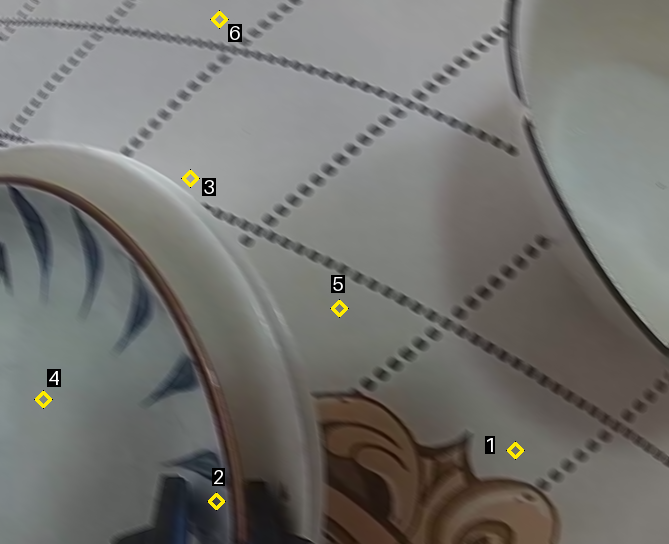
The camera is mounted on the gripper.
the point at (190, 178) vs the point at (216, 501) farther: point at (190, 178)
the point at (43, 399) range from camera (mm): 132
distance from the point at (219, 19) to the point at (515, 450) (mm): 171
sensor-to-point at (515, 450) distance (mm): 134
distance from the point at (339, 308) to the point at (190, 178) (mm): 65
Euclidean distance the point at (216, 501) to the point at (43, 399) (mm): 68
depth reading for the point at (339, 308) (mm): 147
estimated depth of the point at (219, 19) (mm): 165
